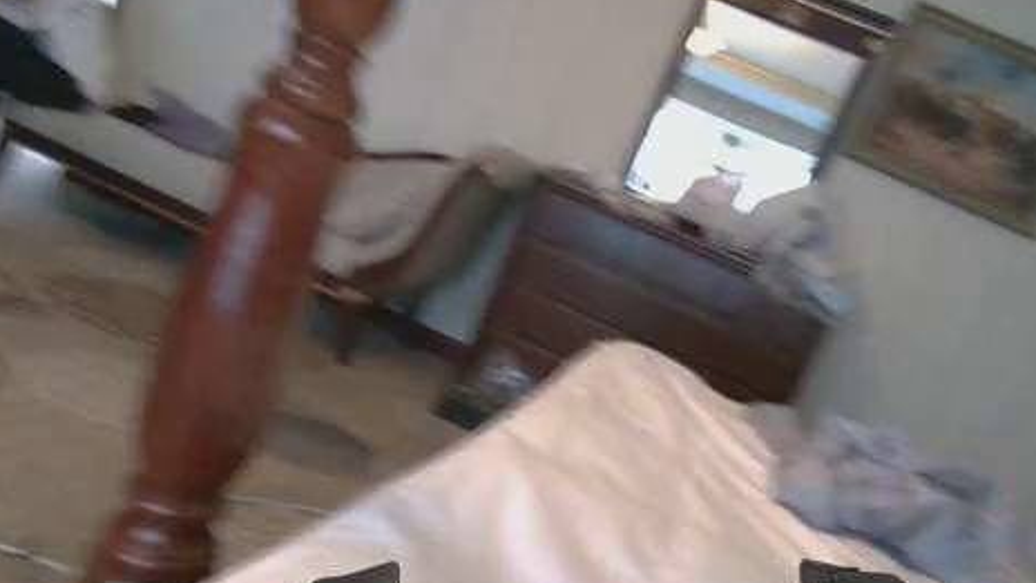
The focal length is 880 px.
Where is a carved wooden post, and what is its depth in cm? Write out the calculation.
Position in the image: (210, 389)
Edge pixels: (204, 243), (306, 277)
Span in pixels = √((306 - 204)² + (277 - 243)²) = 108 px
True span ≈ 7.3 cm
Distance from the camera = focal length × true span / span in pixels = 880 × 7.3 / 108 = 59.5 cm
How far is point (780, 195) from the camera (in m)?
3.06
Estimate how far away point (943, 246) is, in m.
3.31
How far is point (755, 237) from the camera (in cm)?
304.6
